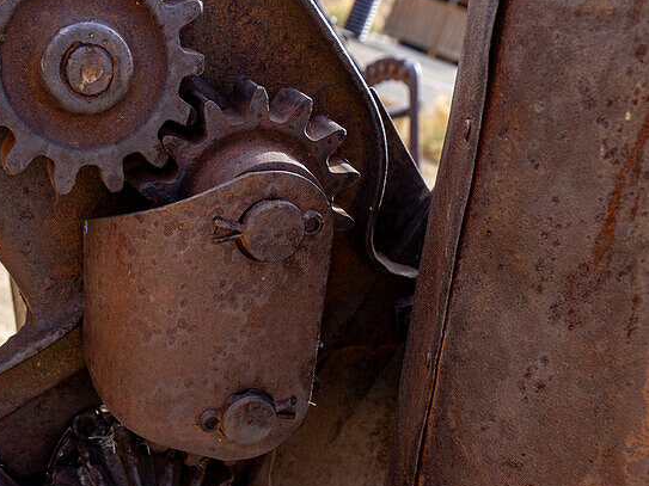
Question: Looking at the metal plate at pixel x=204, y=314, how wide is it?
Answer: The breadth of the metal plate at pixel x=204, y=314 is about 11.3 cm.

